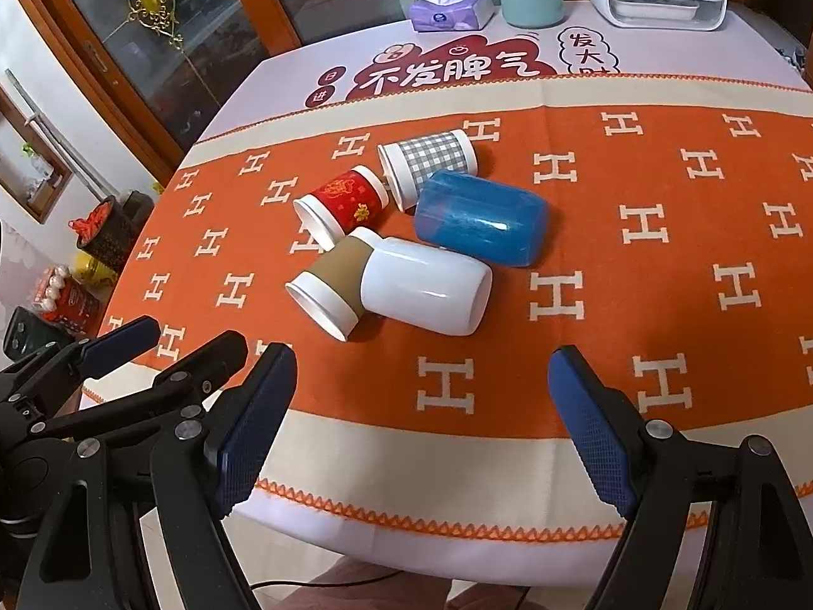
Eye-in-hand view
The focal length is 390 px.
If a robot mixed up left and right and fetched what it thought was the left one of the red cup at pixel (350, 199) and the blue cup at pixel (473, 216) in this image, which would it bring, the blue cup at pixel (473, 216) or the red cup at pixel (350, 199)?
The blue cup.
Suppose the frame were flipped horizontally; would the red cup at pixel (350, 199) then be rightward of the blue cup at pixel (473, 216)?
Yes.
